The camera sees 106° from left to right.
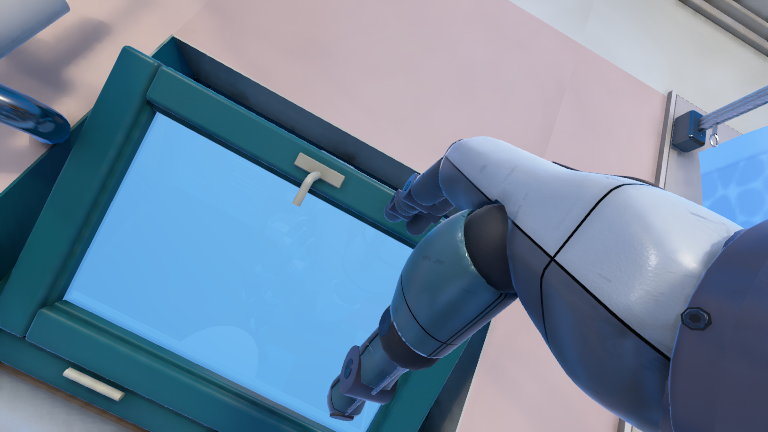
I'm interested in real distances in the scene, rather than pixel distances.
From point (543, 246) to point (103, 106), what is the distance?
1.316 feet

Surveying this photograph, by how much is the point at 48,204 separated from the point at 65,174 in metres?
0.035

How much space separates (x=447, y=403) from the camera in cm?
35.4

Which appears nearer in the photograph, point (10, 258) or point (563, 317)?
point (563, 317)

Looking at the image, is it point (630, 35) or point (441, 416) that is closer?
point (441, 416)

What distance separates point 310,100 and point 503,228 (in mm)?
360

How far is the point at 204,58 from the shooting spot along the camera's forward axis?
0.382 meters

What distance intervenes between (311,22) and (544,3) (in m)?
0.436

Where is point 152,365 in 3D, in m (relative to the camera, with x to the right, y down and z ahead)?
(-0.244, 0.157, 0.309)

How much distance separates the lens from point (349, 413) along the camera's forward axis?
15.7 cm

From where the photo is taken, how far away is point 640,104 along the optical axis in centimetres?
52.3

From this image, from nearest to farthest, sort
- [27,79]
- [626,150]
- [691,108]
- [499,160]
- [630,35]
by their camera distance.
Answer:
[499,160] < [27,79] < [626,150] < [691,108] < [630,35]

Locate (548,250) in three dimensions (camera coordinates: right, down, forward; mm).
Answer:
(42, 9, 74)

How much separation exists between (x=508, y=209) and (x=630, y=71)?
2.198 feet

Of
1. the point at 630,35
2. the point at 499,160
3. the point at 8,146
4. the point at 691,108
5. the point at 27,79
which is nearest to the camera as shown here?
the point at 499,160

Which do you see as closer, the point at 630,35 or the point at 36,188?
the point at 36,188

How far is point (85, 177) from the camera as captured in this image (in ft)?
0.964

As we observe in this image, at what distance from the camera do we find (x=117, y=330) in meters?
0.315

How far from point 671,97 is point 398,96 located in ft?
1.699

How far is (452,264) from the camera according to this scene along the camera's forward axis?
0.096 meters

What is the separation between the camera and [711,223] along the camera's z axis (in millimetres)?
61

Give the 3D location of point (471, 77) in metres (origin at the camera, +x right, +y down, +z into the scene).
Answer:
(0.136, -0.215, 0.456)

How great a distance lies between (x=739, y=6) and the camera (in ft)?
2.055
